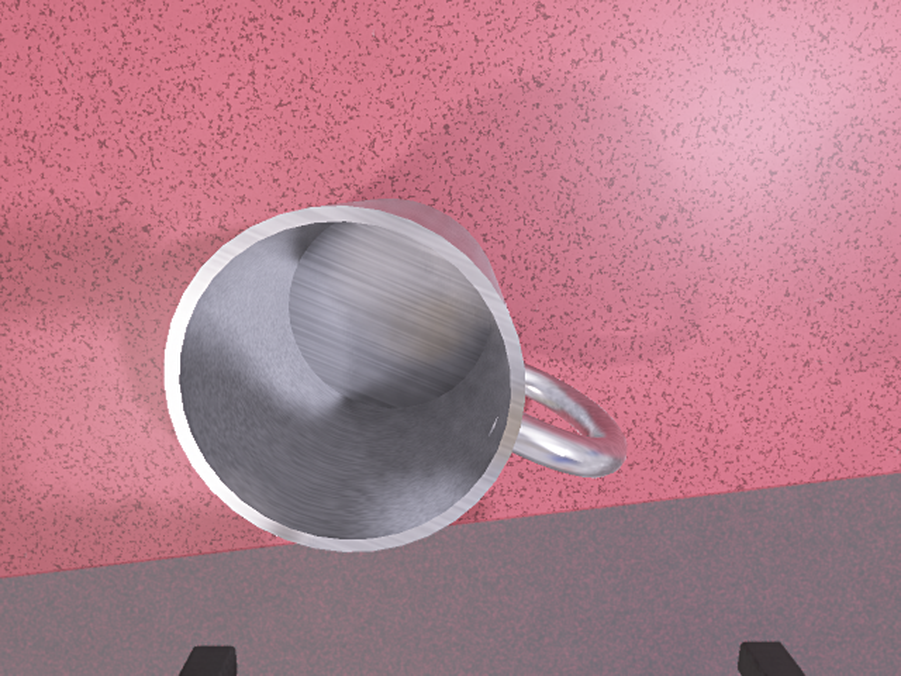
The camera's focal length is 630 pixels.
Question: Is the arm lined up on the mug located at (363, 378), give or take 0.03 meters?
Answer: no

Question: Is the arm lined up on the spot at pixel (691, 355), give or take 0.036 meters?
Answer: no

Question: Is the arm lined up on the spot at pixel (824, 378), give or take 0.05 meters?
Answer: no

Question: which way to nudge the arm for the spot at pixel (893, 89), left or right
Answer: right

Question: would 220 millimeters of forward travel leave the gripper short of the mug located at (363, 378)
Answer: no

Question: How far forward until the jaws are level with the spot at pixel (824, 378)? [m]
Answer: 0.102 meters

